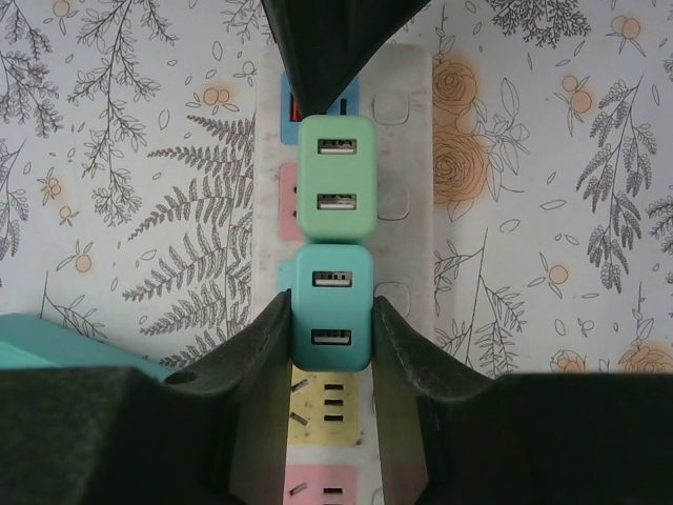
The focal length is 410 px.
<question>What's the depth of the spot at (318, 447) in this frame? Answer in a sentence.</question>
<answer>The spot at (318, 447) sits about 0.169 m away.</answer>
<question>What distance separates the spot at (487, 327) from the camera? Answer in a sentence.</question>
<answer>The spot at (487, 327) sits about 0.202 m away.</answer>
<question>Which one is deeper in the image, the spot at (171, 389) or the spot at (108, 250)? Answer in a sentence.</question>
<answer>The spot at (108, 250), it's more distant.</answer>
